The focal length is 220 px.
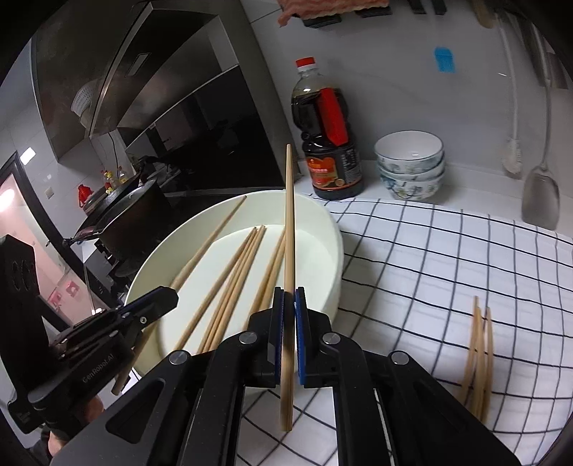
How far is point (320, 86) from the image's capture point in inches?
10.82

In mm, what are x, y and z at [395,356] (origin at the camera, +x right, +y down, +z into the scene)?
(38, 39, 64)

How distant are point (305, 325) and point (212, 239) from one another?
30.7 cm

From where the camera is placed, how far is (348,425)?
40 mm

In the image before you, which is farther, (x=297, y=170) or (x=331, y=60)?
(x=297, y=170)

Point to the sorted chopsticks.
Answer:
(478,344)

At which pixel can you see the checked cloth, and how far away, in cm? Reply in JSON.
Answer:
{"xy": [430, 251], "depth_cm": 24.2}

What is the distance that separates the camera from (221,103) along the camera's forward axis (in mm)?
383

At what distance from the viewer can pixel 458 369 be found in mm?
134

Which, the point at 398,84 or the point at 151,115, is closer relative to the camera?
the point at 398,84

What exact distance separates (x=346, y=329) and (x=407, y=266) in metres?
0.109

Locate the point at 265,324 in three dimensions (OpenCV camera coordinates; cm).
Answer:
(-1.0, 3.4, 9.0)

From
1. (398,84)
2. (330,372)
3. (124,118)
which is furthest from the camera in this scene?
(124,118)

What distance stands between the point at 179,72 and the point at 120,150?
95.1cm

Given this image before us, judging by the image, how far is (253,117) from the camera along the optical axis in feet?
1.245

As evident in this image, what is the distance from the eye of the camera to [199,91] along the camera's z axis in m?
0.381

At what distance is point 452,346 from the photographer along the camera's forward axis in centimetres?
15.4

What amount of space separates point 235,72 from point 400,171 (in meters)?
0.342

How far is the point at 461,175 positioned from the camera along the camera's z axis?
0.983ft
